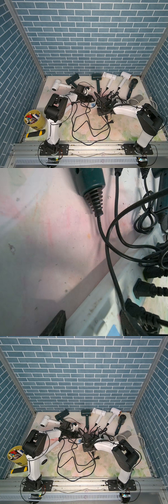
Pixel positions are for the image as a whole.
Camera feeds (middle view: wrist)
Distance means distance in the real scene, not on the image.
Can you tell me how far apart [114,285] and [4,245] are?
11.1 centimetres

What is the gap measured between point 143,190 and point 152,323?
0.929 feet

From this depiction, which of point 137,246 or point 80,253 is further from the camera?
point 137,246

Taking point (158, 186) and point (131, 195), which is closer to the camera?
point (131, 195)

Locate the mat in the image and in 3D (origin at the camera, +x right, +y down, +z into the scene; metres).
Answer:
(20, 255), at (-0.054, 0.003, 0.089)

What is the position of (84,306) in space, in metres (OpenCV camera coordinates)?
(0.002, 0.058, 0.104)

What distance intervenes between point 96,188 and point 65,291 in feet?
0.383

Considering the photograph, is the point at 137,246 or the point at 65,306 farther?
the point at 137,246

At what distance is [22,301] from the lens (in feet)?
0.282

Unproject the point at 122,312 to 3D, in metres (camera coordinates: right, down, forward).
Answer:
(0.037, 0.053, 0.083)

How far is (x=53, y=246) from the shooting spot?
0.339 ft

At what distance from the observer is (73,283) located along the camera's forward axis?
4.39 inches

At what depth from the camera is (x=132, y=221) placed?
0.198 metres

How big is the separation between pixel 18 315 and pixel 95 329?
0.222 feet

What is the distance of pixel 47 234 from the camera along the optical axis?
3.99 inches

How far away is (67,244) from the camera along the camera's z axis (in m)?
0.112

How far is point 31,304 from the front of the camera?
0.089m

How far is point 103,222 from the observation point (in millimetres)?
146
